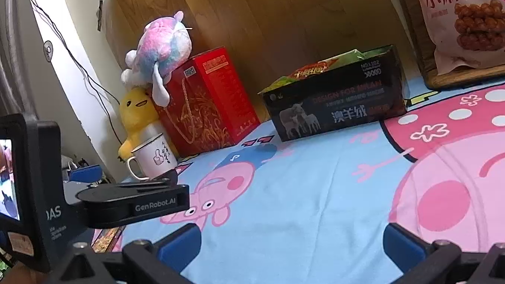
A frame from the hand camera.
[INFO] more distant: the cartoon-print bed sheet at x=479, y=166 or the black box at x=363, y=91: The black box
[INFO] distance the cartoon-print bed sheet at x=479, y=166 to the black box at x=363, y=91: 194 mm
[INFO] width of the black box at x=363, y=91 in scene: 84 mm
